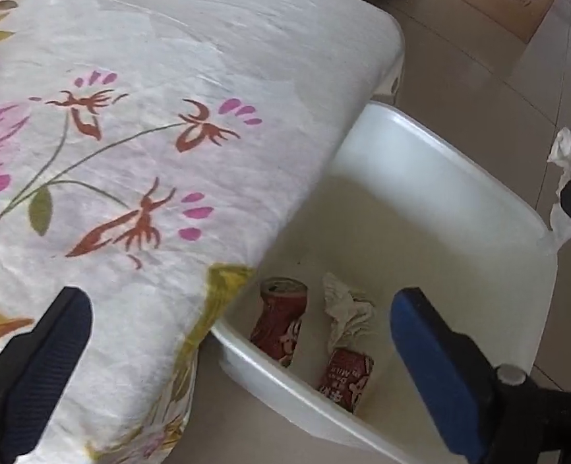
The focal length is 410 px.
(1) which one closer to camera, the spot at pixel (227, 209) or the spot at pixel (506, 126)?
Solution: spot at pixel (227, 209)
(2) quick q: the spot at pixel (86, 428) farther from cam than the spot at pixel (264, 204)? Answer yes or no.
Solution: no
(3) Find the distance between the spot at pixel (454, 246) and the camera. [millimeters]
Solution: 362
